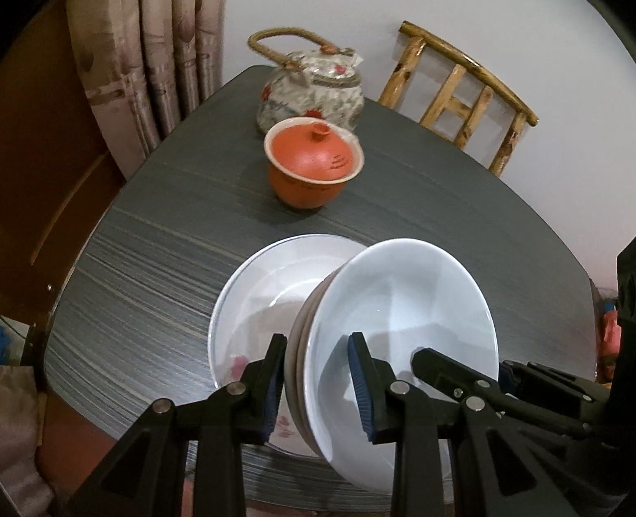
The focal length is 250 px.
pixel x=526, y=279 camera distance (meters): 0.336
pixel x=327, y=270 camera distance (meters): 0.213
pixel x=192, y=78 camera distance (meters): 0.542
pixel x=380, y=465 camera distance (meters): 0.083
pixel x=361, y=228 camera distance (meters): 0.273
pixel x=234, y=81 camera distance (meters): 0.337
